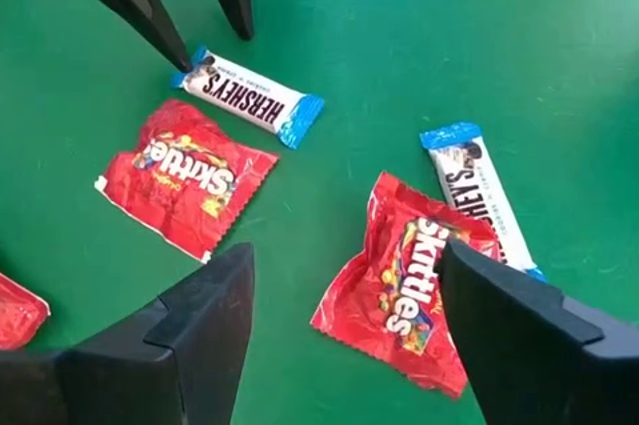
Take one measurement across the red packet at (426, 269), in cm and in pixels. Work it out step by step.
Physical size: about 7.6 cm
Edges: (384, 361), (455, 210)
Size in pixels = sqrt((455 - 384)^2 + (361 - 210)^2) = 167 px
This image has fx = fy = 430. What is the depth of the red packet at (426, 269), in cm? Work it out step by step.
Depth = focal length * physical size / size in pixels = 430 * 7.6 / 167 = 19.6 cm
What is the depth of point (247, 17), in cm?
26.9
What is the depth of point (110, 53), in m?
0.282
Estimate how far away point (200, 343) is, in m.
0.068
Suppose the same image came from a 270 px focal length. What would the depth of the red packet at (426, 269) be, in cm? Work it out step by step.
Depth = focal length * physical size / size in pixels = 270 * 7.6 / 167 = 12.3 cm
